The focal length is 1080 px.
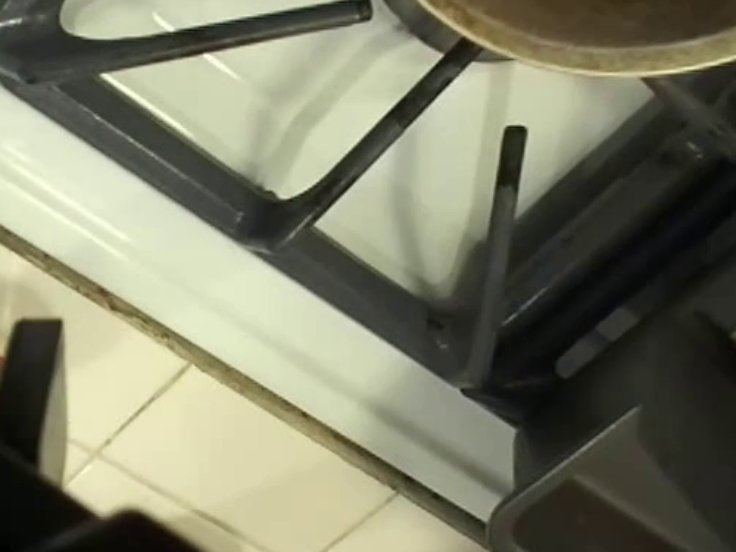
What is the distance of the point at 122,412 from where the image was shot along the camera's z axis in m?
0.412

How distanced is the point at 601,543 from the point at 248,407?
0.137 m

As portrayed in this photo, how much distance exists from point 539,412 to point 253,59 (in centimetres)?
16.3

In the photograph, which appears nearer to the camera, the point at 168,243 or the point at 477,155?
the point at 168,243

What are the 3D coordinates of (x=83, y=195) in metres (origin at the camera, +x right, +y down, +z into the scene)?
(-0.097, -0.027, 0.358)

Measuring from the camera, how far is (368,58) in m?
0.379

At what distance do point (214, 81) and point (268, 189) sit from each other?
0.044 meters

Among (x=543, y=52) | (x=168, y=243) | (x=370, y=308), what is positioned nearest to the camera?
(x=543, y=52)

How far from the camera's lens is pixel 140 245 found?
37.4cm

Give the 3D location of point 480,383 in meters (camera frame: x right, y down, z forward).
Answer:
(0.039, 0.039, 0.411)

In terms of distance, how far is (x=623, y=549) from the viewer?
43.6 cm

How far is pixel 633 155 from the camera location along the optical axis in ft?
1.333

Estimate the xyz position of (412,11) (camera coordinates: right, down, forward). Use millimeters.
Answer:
(13, -83, 344)

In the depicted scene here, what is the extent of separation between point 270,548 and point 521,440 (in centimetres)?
12.7

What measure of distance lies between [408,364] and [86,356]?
12.4cm

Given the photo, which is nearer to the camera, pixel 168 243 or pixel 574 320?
pixel 168 243

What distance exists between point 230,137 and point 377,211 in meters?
0.063

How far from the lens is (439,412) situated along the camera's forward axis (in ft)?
1.463

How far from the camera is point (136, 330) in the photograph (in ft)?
1.281

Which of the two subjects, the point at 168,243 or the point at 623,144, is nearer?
the point at 168,243

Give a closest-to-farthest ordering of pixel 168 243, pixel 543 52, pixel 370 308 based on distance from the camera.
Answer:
1. pixel 543 52
2. pixel 168 243
3. pixel 370 308

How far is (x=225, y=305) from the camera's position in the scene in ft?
1.300

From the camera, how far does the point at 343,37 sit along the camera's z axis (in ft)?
1.219
